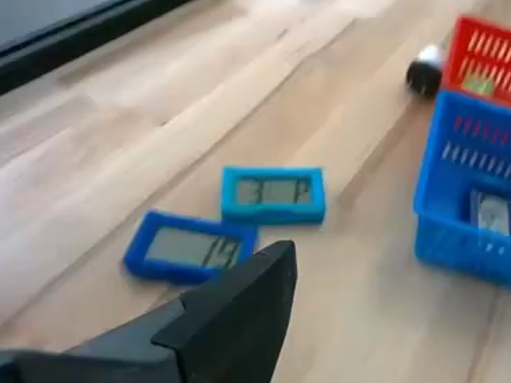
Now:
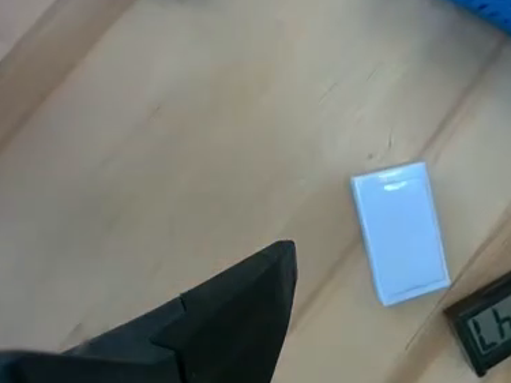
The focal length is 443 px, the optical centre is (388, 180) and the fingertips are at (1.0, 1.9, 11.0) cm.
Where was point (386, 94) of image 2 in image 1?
[414, 354]
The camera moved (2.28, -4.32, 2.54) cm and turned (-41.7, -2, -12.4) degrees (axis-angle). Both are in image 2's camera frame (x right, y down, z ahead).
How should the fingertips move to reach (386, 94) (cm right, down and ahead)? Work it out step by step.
Same point in image 1: (414, 354)
Lens distortion: small
With the camera's turn undone = (414, 354) rotated by (41.7, 2, 12.4) degrees = (428, 23)
Disparity in y = 23 - 94 = -71 px
Pixels from centre = 23 - 180 = -157 px
Depth = (focal length × move down - pixels from centre × move ahead) / disparity = (443 × (-4.32) - (-157) × 2.54) / (-71) = (-1913.76 - (-398.78)) / (-71) = -1514.98 / (-71) = 21.3 cm
Right of the camera = (x - centre x) × depth / focal length = (386 - 388) × 21.3 / 443 = -0.1 cm
Down from the camera = (y - centre y) × depth / focal length = (94 - 180) × 21.3 / 443 = -4.1 cm
Offset = (right, down, depth) - fingertips = (-0.1, -4.1, 21.3) - (1.0, 1.9, 11.0) = (-1.1, -6.0, 10.3) cm
Between the fingers? no
